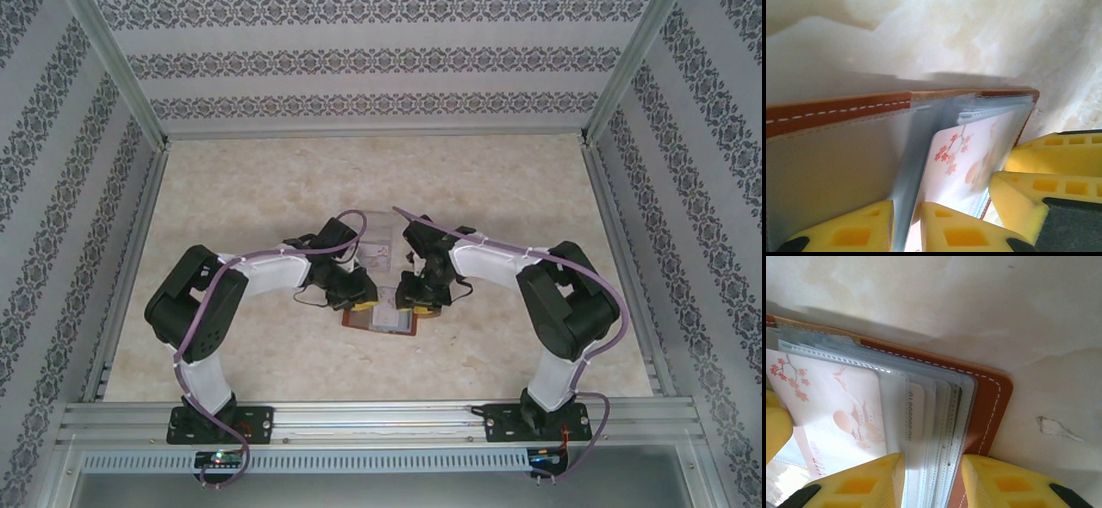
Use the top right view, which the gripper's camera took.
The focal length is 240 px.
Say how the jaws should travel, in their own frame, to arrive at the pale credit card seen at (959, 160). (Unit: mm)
23 millimetres right, 11 millimetres up and 20 millimetres forward
